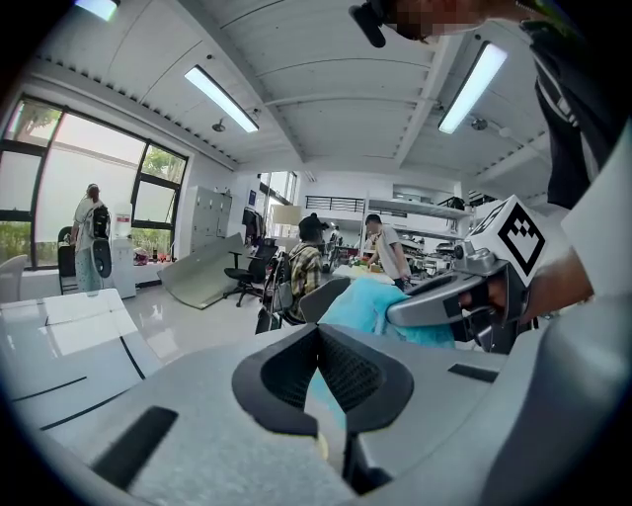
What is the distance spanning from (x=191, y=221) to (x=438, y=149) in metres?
4.592

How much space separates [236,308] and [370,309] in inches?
88.98

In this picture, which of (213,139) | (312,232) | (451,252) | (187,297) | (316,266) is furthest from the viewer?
(213,139)

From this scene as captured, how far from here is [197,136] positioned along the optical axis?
2099 millimetres

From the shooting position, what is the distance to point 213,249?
8.702 feet

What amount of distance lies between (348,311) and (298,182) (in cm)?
629.0

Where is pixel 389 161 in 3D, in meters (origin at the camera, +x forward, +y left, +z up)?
(2.576, -1.482, 1.785)

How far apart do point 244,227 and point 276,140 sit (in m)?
2.136

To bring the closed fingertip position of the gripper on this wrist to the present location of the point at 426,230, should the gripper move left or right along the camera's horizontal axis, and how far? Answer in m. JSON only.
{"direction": "right", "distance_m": 1.729}

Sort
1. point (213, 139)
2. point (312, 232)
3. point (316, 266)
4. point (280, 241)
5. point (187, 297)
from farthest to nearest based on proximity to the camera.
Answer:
point (280, 241) → point (213, 139) → point (187, 297) → point (312, 232) → point (316, 266)

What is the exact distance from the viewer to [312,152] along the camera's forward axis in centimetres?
280.7

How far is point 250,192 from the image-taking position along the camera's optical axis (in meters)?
4.289

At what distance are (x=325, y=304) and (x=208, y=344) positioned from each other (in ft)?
4.017

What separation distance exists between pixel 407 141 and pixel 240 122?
241.8 centimetres

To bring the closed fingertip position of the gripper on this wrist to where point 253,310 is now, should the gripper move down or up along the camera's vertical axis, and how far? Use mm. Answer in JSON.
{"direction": "down", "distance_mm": 813}

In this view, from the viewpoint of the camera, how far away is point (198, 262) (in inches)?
89.12

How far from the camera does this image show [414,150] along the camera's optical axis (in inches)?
83.53

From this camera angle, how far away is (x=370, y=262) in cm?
179.1

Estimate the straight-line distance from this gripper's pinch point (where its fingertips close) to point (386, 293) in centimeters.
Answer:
9.3

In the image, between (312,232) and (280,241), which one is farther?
(280,241)

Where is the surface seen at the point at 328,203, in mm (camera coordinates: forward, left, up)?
(6172, -527, 2002)

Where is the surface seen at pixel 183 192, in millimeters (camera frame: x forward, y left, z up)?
(2339, 2705, 1182)

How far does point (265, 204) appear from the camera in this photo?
16.870 ft

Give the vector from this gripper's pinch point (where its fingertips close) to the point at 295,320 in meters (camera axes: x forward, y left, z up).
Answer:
(0.982, 0.165, -0.496)

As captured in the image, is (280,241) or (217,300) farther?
(280,241)

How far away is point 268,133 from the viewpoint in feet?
7.352

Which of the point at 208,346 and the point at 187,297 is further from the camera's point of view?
the point at 187,297
